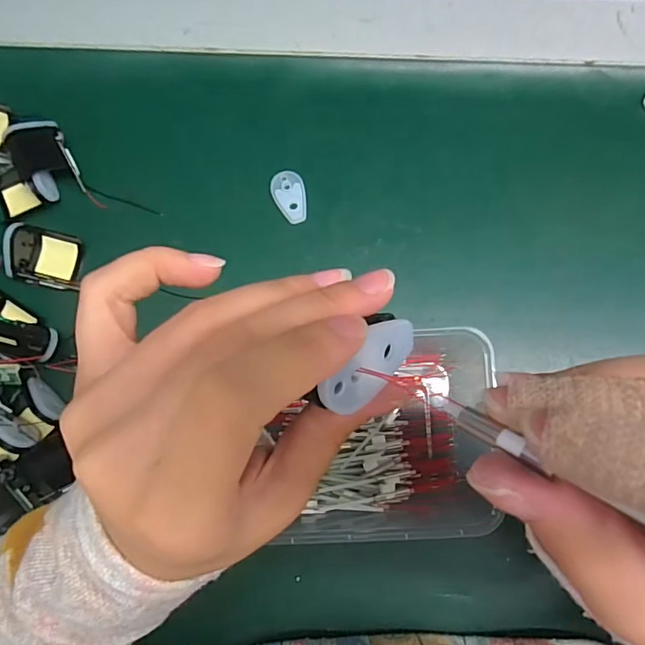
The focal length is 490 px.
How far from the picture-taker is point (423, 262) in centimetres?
33.1

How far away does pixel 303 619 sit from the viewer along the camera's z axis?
0.29 meters

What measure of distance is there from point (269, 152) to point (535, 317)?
21.3cm

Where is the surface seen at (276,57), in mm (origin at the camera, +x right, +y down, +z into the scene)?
(-31, -183, 360)

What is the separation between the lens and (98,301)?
138 millimetres

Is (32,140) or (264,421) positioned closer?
(264,421)

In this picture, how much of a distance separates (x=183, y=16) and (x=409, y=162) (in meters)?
0.19

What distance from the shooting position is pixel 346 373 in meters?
0.12

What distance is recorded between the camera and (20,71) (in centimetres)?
36.6

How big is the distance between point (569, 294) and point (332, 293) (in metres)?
0.25

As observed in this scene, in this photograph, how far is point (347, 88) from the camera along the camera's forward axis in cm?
35.0

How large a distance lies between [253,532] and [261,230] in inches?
9.34

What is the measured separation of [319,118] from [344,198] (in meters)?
0.06

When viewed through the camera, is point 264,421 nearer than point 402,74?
Yes

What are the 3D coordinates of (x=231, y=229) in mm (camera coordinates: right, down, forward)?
(-62, -62, 344)

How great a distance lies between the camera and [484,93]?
343 millimetres

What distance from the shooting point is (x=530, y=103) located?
0.34 meters

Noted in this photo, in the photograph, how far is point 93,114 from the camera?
0.36 metres

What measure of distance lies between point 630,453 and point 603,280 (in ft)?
0.94

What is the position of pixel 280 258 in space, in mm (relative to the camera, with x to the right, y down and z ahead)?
(-28, -42, 336)
